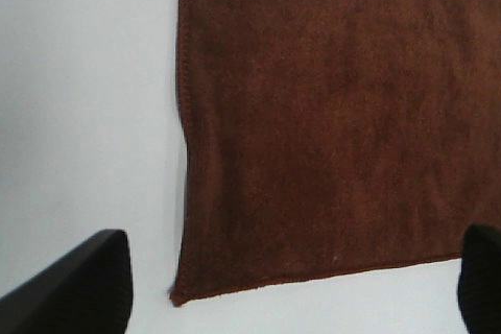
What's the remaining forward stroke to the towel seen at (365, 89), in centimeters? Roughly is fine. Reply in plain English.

The approach depth from the fingertips to the towel seen at (365, 89) is about 18 cm.

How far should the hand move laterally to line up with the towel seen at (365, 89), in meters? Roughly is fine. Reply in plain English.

The lateral move that lines the hand up with the towel seen at (365, 89) is 0.04 m right.

